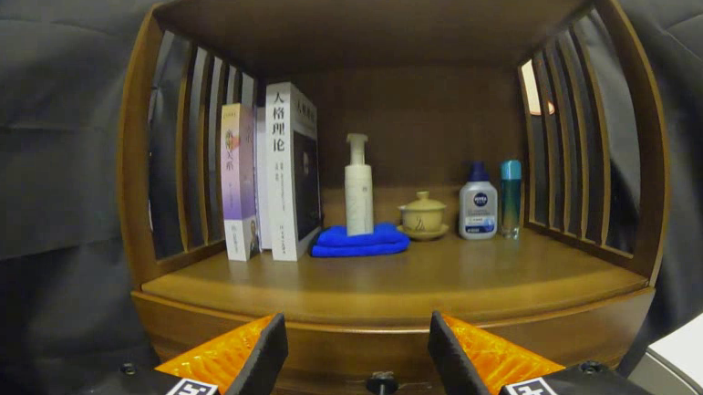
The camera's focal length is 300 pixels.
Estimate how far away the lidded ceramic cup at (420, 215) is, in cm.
47.3
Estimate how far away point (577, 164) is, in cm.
32.8
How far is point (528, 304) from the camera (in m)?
0.21
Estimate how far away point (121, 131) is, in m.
0.23
